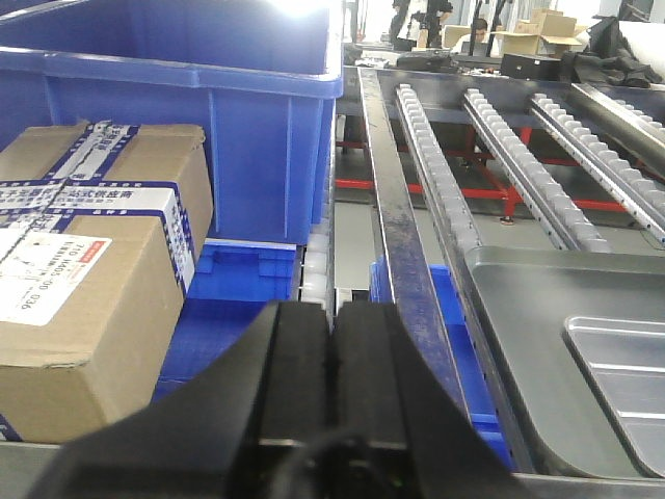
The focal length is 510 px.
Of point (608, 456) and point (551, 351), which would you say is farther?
point (551, 351)

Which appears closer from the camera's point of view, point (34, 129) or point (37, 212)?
point (37, 212)

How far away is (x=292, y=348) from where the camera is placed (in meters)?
0.098

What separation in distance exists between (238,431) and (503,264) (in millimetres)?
481

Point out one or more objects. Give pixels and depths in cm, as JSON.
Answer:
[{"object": "silver tray", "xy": [583, 334], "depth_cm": 42.0}, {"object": "taped cardboard carton", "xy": [84, 269], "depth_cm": 29.2}]

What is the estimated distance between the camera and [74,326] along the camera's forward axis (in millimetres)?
258

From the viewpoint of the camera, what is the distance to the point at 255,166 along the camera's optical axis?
17.93 inches

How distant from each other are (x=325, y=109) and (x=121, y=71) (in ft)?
0.542

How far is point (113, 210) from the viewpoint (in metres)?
0.339

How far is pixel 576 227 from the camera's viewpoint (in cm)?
61.0

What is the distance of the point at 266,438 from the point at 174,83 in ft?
1.244

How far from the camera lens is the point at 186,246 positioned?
39.5cm

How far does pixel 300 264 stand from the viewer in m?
0.491

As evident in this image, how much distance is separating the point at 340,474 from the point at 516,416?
314 millimetres

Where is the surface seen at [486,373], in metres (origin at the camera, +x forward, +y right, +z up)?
(0.395, 0.126, -0.113)

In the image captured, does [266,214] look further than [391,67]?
No

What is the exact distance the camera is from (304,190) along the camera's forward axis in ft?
1.523

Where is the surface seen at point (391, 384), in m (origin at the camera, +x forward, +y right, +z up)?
(0.086, 0.012, -0.026)
